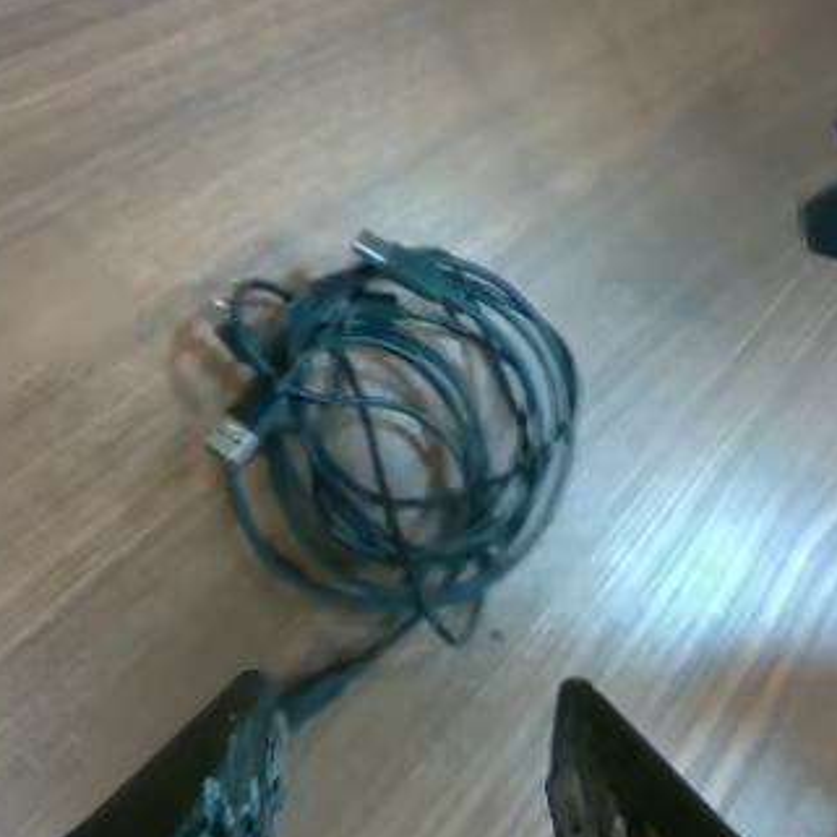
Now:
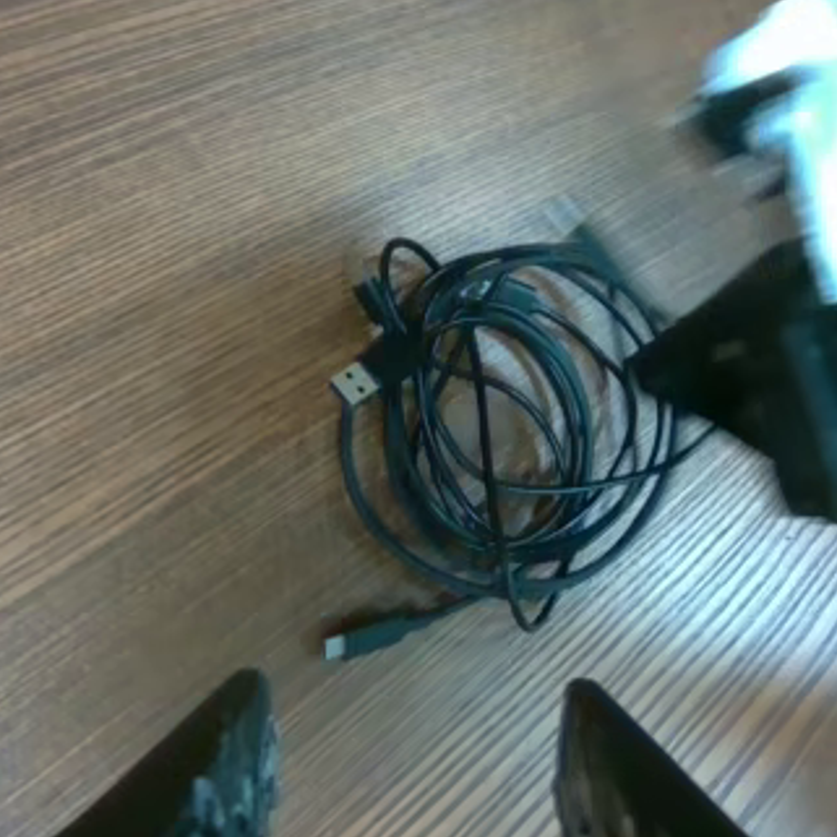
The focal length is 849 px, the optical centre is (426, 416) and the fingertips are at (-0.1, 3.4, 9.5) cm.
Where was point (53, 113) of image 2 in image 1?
out of view
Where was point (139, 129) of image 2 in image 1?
[18, 216]
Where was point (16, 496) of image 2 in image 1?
out of view
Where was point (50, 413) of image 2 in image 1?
out of view
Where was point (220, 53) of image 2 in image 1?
[91, 130]
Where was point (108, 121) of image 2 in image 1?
out of view
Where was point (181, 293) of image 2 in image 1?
[83, 370]
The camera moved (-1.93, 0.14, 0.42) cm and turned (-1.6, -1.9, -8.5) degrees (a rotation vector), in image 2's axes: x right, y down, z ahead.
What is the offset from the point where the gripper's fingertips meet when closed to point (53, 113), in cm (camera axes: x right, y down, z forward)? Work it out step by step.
In image 1: out of view, so can't triangulate
Depth by eye ≈ 25.6 cm
Right of the camera ≈ -11.4 cm
Down from the camera ≈ -9.2 cm
Offset = (right, down, depth) − fingertips = (-11.4, -9.2, 25.6) − (-0.1, 3.4, 9.5) = (-11.3, -12.6, 16.1) cm
Between the fingers? no
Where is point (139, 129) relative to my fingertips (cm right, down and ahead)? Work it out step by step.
In image 1: (18, 216)
Lens distortion: small
With the camera's turn undone = (18, 216) rotated by (1.6, 1.9, 8.5) degrees = (84, 138)
Parallax in x = 84 − 139 = -55 px
Pixels from centre = 84 − 426 = -342 px
Depth = (focal length × move right − pixels from centre × move ahead) ÷ parallax = (849 × (-1.93) − (-342) × 0.42) ÷ (-55) = (-1638.57 − (-143.64)) ÷ (-55) = -1494.93 ÷ (-55) = 27.2 cm
Right of the camera = (x − centre x) × depth ÷ focal length = (139 − 426) × 27.2 ÷ 849 = -9.2 cm
Down from the camera = (y − centre y) × depth ÷ focal length = (129 − 416) × 27.2 ÷ 849 = -9.2 cm
Offset = (right, down, depth) − fingertips = (-9.2, -9.2, 27.2) − (-0.1, 3.4, 9.5) = (-9.1, -12.6, 17.7) cm
Between the fingers? no
